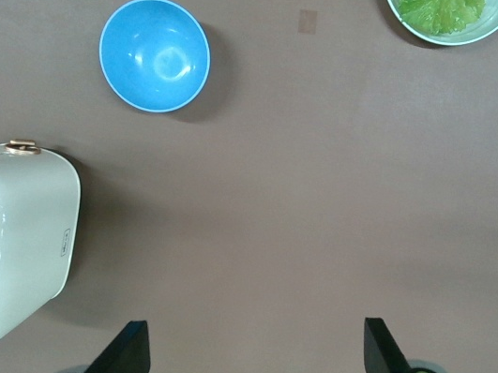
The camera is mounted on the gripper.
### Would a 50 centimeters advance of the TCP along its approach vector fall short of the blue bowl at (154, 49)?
no

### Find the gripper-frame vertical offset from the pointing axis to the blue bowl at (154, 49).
up: 22.0 centimeters

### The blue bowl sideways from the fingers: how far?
left: 16.1 centimeters

